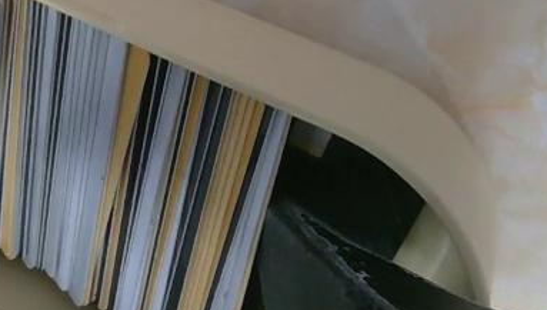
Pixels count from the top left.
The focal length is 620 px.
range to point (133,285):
15.8 centimeters
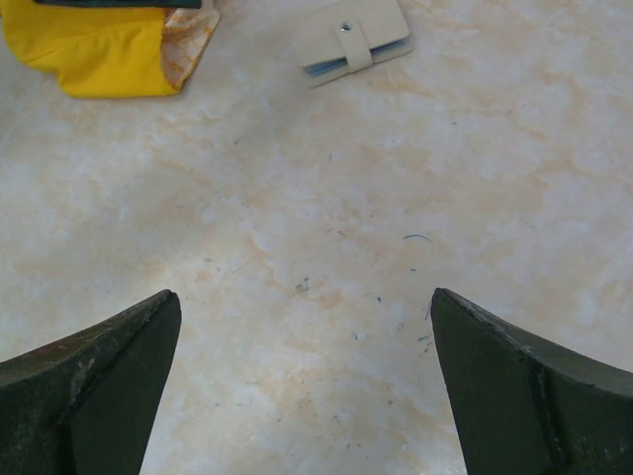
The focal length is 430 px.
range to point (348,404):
31.4 centimeters
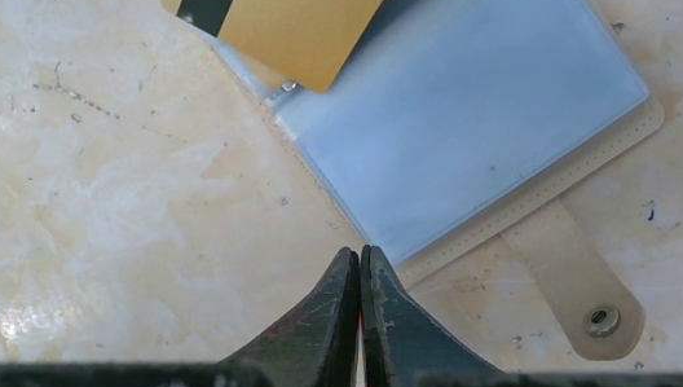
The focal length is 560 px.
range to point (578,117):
15.7 centimeters
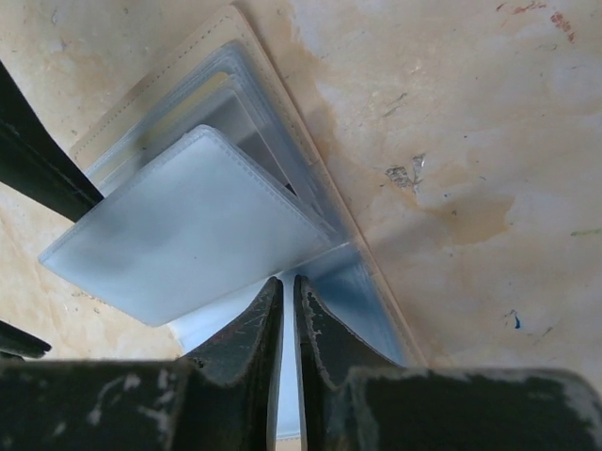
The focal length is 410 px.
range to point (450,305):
13.4 centimeters
